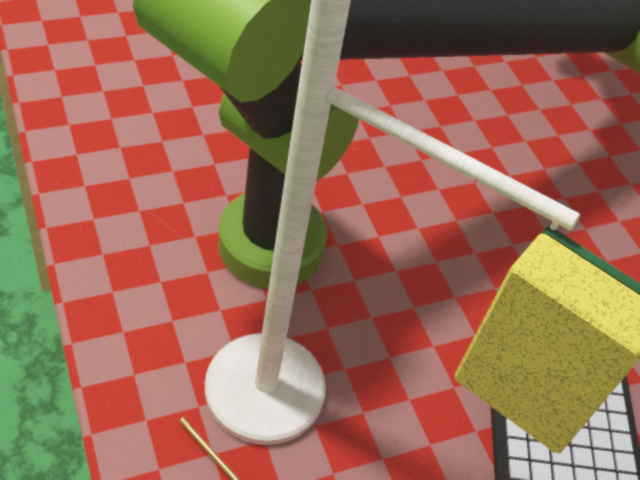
**Question:** Which has the lower depth value, the spot at (66,120) or the sponge at (555,339)?
**Answer:** I'd say the sponge at (555,339).

**Question:** camera to the spot at (300,29) distance pls
[cm]
**Answer:** I'd estimate 55.7 cm.

**Question:** How far away from the viewer does the spot at (626,313) sit, in cm?
**Answer:** The camera is 40.5 cm from the spot at (626,313).

